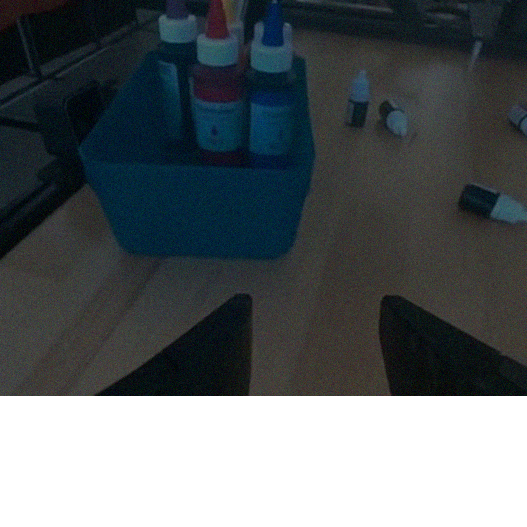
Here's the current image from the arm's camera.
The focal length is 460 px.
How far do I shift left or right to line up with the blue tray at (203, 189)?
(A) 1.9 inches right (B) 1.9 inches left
B
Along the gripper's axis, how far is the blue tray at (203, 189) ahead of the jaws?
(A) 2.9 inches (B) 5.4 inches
B
